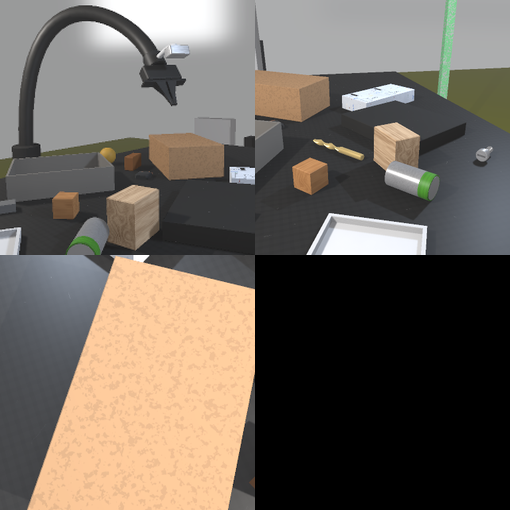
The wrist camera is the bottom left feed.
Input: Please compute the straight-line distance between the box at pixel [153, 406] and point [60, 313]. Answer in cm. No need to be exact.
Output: Approx. 15cm.
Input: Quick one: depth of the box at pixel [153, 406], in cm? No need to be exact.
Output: Approx. 20cm.
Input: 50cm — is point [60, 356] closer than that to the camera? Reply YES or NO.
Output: YES.
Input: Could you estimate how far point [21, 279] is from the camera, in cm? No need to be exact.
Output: Approx. 30cm.
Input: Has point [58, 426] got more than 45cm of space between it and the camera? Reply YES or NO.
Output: NO.
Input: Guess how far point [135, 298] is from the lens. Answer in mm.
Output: Approx. 217mm.
